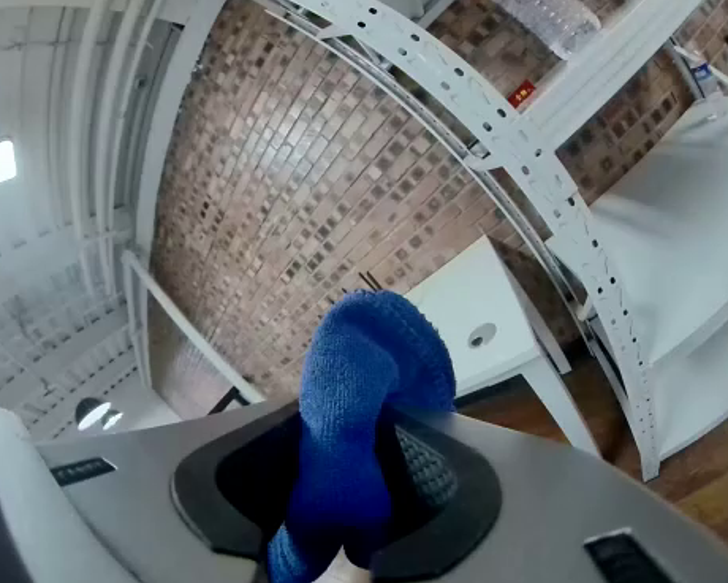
The spot at pixel x=133, y=255 sits deeper in the scene than the spot at pixel x=298, y=282, by 0.39 m.
The nearer to the camera, of the spot at pixel x=379, y=118 and the spot at pixel x=307, y=274, is the spot at pixel x=379, y=118.
The spot at pixel x=298, y=282 and the spot at pixel x=309, y=168 sit about 0.63 m from each other.
In this photo, of the spot at pixel x=200, y=328 and the spot at pixel x=309, y=168, the one closer to the camera is the spot at pixel x=309, y=168.
